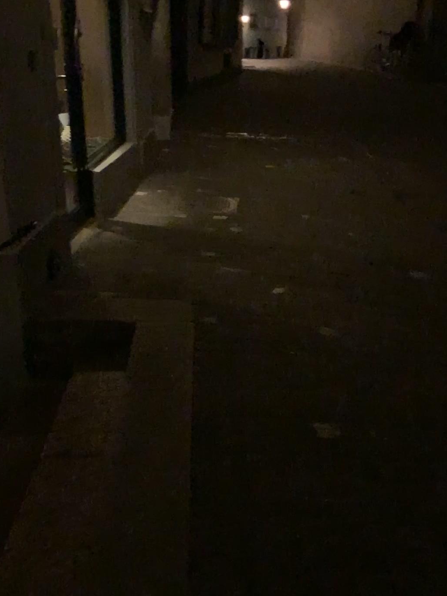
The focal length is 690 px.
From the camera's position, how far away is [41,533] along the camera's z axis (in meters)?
2.26

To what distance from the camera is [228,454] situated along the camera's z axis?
241 cm

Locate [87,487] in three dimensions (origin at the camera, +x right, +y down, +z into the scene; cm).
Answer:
(-48, 67, 243)

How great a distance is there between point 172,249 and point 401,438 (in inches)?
97.0

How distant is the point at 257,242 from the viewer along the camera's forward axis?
4852 millimetres

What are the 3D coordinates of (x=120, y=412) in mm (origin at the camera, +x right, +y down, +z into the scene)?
(-429, 474, 2853)

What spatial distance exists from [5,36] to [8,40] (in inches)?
1.3

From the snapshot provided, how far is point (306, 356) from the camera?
315 cm

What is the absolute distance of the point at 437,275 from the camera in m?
4.29

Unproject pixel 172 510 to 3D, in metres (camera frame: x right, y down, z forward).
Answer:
(-0.16, 0.65, 2.12)

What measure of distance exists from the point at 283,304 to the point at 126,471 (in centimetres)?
166

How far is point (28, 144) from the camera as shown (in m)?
3.57

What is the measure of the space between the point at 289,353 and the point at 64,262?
5.65 feet

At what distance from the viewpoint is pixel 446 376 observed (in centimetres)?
305

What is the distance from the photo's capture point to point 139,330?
3407 mm

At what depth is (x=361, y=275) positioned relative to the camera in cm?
424
